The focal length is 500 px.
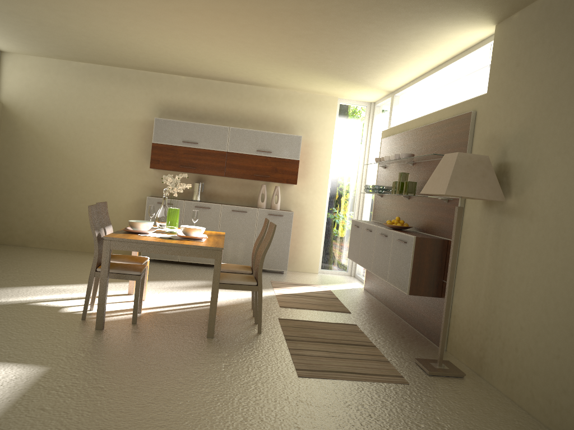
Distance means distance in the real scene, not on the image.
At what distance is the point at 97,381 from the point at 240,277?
1.73 m

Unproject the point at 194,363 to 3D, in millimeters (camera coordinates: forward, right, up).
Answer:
(3658, -679, -1091)

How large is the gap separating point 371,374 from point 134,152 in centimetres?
565

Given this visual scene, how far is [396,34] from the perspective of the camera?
194 inches

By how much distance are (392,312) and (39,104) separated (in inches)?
243

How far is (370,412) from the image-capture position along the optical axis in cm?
313

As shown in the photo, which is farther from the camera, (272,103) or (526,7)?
(272,103)

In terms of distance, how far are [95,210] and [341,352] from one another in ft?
8.36

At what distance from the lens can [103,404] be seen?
9.34 ft

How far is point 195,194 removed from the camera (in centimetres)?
791

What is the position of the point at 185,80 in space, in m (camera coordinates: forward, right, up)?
(8.01, -1.63, 2.17)

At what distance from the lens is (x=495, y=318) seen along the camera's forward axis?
3.92m

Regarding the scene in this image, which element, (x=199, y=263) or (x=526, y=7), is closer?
(x=526, y=7)

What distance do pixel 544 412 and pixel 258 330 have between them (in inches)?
93.5

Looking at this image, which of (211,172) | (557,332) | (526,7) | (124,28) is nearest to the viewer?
(557,332)

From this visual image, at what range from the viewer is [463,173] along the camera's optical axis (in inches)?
151

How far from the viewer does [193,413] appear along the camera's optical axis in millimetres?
2860

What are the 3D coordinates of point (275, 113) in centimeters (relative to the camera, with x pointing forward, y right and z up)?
(820, -19, 167)

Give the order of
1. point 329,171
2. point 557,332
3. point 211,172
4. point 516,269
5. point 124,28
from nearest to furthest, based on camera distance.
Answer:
1. point 557,332
2. point 516,269
3. point 124,28
4. point 211,172
5. point 329,171

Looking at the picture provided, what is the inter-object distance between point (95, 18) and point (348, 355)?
4.46 m

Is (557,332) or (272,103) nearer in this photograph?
(557,332)

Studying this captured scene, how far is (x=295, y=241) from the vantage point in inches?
329

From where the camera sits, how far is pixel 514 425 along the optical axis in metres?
3.19
